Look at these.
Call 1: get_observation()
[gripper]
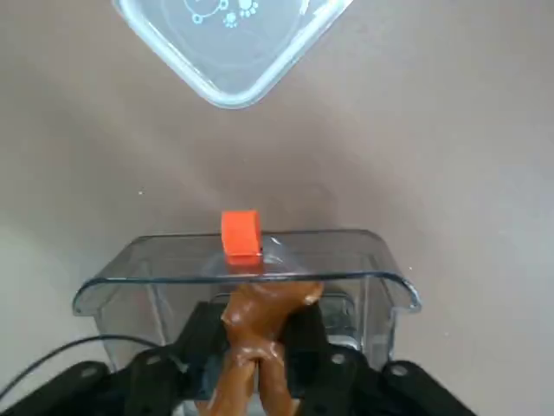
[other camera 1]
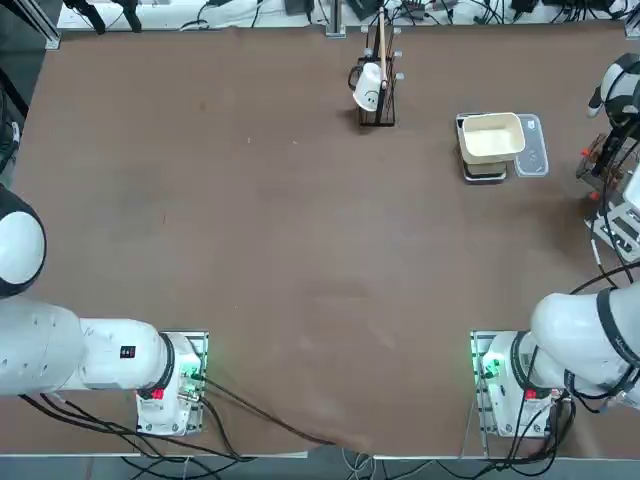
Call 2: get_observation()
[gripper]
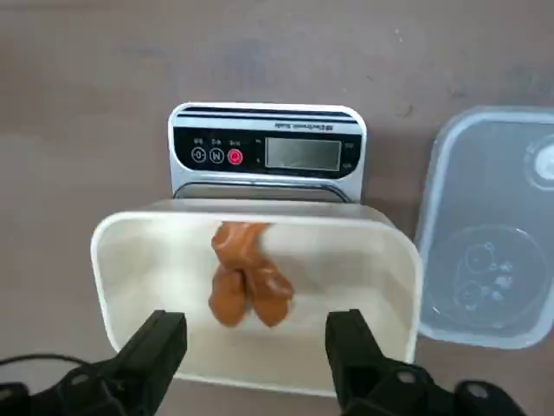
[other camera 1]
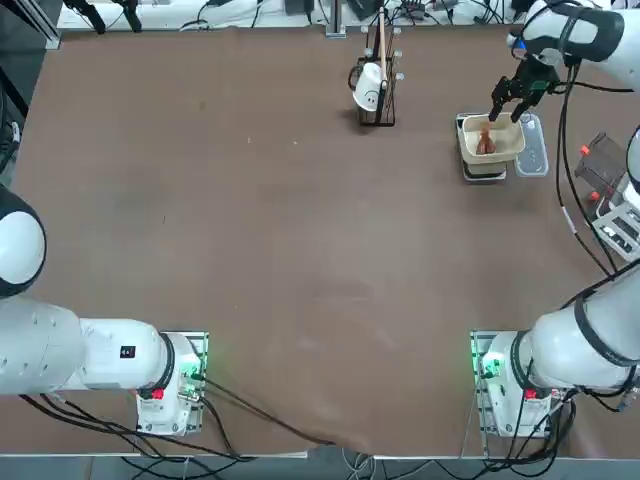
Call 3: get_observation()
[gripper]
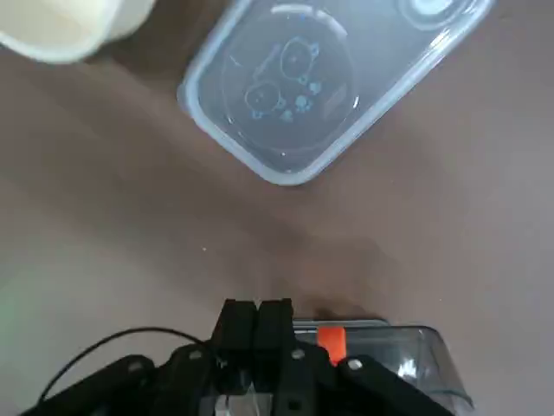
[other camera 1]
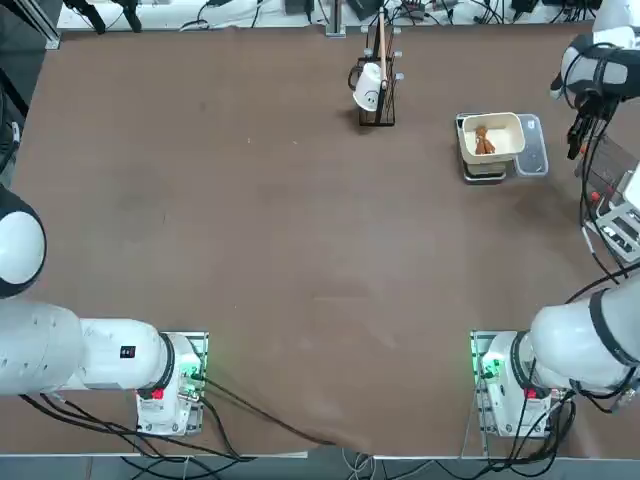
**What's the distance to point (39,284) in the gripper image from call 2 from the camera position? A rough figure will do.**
It's about 0.34 metres away.

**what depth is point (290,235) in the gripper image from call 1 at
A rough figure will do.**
0.26 metres, roughly.

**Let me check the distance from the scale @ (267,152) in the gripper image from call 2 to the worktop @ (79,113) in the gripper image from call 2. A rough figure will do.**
Looks like 0.16 metres.

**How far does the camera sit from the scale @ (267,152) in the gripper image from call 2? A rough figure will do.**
The scale @ (267,152) in the gripper image from call 2 sits about 0.25 metres away.

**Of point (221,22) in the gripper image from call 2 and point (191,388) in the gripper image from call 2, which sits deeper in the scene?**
The farther one is point (191,388) in the gripper image from call 2.

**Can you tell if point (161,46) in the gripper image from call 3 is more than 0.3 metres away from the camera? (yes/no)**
No.

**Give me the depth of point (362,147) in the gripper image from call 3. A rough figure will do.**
About 0.24 metres from the camera.

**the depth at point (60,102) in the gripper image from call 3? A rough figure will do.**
0.24 metres, roughly.

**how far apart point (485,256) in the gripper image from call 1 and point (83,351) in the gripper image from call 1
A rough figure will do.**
They're about 0.39 metres apart.

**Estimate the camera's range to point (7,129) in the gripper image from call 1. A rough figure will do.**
Somewhere near 0.25 metres.

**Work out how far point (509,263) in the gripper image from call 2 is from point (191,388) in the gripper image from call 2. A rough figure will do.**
0.33 metres or so.

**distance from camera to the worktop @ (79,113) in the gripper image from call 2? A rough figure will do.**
Roughly 0.28 metres.

